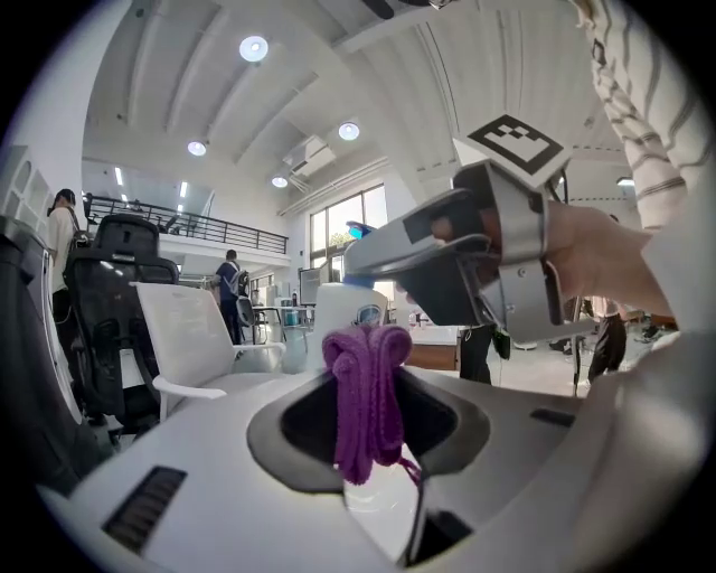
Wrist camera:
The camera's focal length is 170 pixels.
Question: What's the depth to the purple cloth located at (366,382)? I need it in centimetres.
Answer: 8 centimetres

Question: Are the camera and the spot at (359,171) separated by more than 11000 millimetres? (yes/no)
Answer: No

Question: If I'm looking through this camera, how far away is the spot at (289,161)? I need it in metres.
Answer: 4.26 metres

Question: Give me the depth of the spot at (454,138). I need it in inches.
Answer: 3 inches

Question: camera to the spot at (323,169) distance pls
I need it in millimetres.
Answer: 5075 millimetres

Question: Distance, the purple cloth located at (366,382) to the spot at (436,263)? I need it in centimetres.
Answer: 11 centimetres

